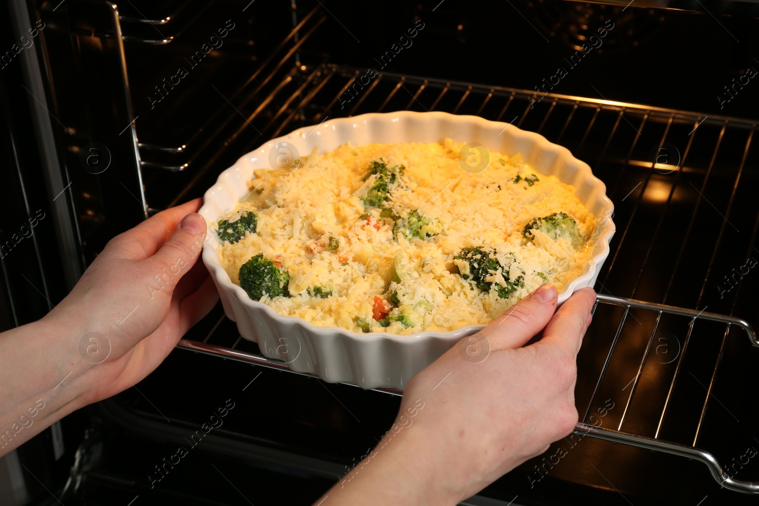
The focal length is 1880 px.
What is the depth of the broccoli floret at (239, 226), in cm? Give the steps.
Endpoints: (217, 234), (257, 216)
True size: about 2.7 cm
Size in the image = sqrt((257 - 217)^2 + (234 - 216)^2) = 44 px
Distance = focal length * true size / size in the image = 1880 * 2.7 / 44 = 115.4 cm
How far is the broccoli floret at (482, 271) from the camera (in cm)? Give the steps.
Endpoints: (463, 248), (492, 284)
True size: about 2.7 cm
Size in the image = sqrt((492 - 463)^2 + (284 - 248)^2) = 46 px
Distance = focal length * true size / size in the image = 1880 * 2.7 / 46 = 110.3 cm
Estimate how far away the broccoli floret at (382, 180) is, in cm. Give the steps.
Endpoints: (381, 158), (367, 205)
True size: about 3.1 cm
Size in the image = sqrt((381 - 367)^2 + (205 - 158)^2) = 49 px
Distance = focal length * true size / size in the image = 1880 * 3.1 / 49 = 118.9 cm
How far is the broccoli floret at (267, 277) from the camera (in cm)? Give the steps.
Endpoints: (238, 276), (289, 276)
True size: about 3.0 cm
Size in the image = 289 - 238 = 51 px
Distance = focal length * true size / size in the image = 1880 * 3.0 / 51 = 110.6 cm
